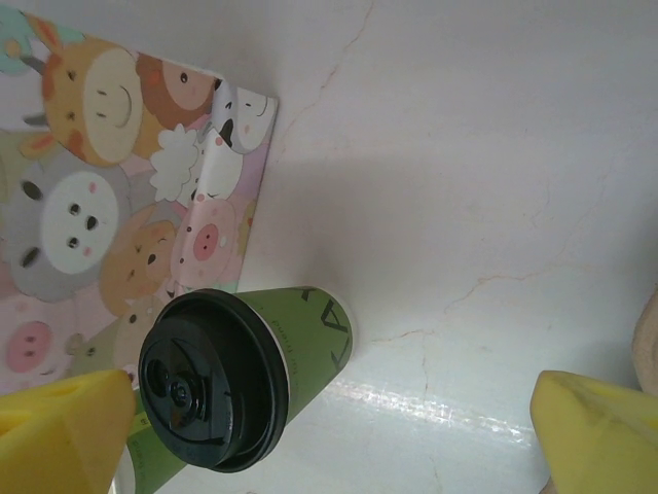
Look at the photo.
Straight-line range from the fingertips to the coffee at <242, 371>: four inches.
